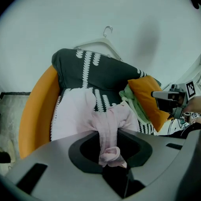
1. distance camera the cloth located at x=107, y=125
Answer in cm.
Approximately 9.5 centimetres.
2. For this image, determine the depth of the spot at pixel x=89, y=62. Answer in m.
I'd estimate 0.397 metres.
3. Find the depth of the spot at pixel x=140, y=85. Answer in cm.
Approximately 44.5 centimetres.
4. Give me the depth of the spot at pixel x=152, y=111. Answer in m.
0.374 metres or so.
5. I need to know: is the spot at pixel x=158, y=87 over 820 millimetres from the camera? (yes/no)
No.
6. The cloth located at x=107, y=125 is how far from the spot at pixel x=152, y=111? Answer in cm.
They're about 49.4 centimetres apart.
